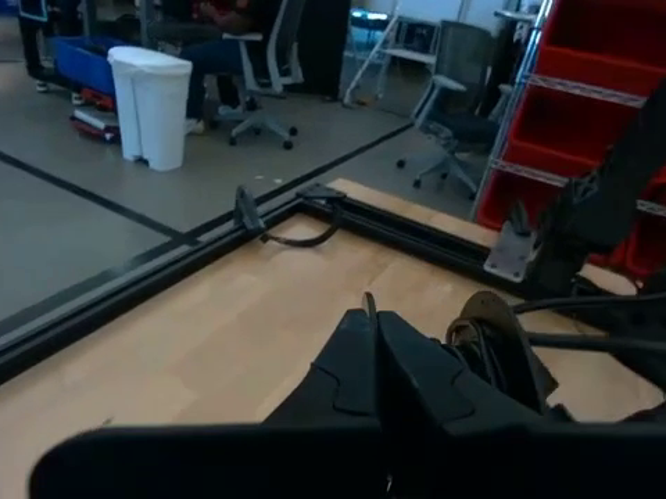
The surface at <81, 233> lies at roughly 203 cm from the camera.
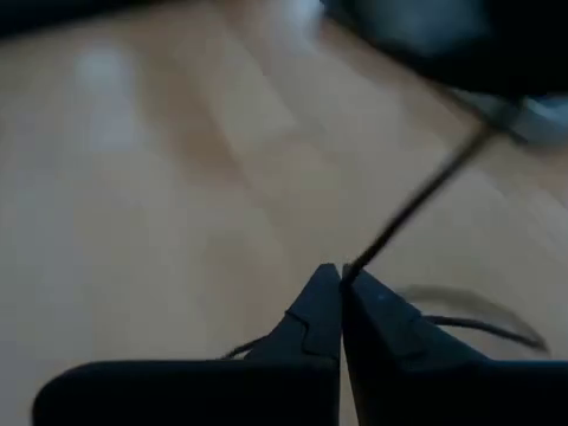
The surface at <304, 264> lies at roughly 17 cm from the camera.
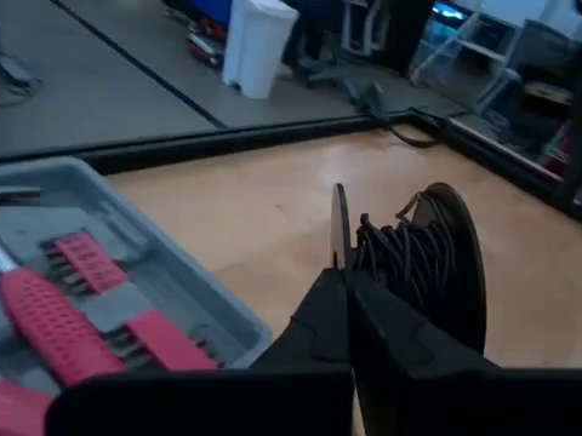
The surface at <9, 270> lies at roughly 20 cm from the camera.
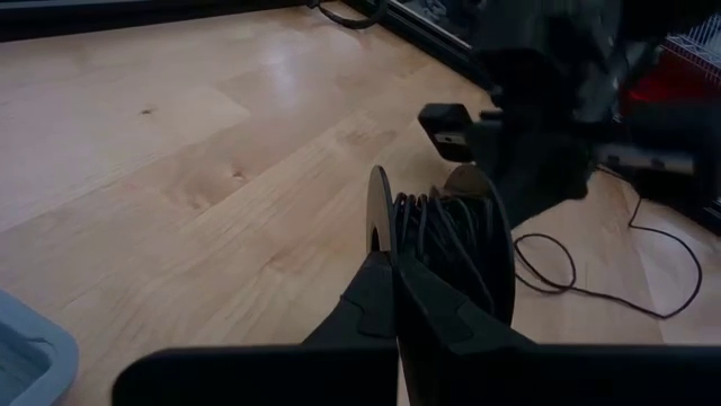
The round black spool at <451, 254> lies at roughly 12 cm from the camera.
